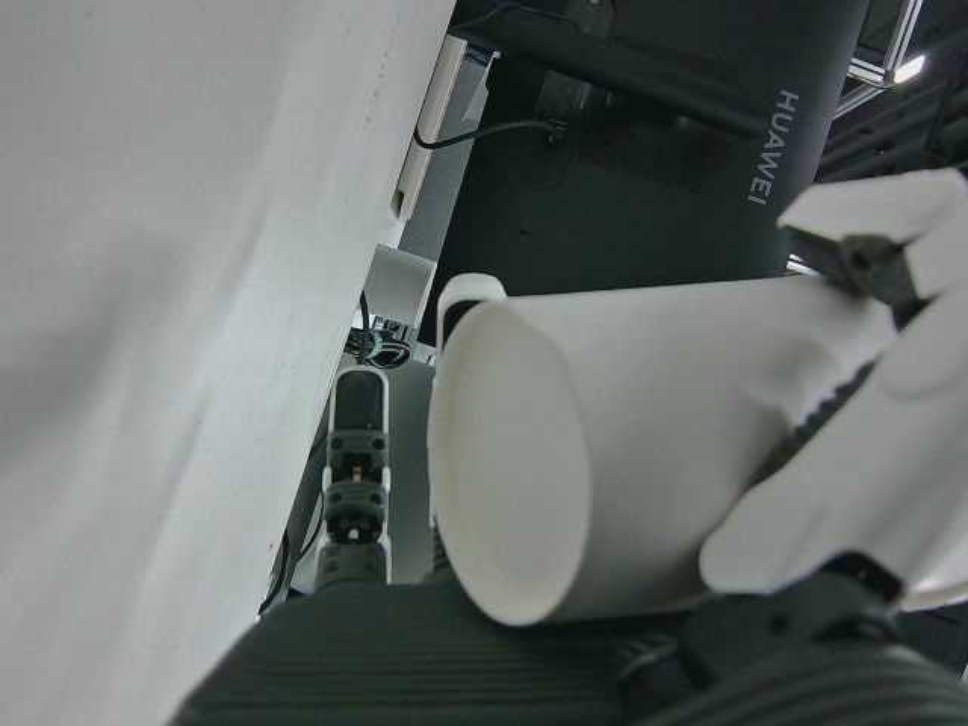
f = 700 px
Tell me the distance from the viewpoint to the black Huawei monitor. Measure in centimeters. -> 65.0 cm
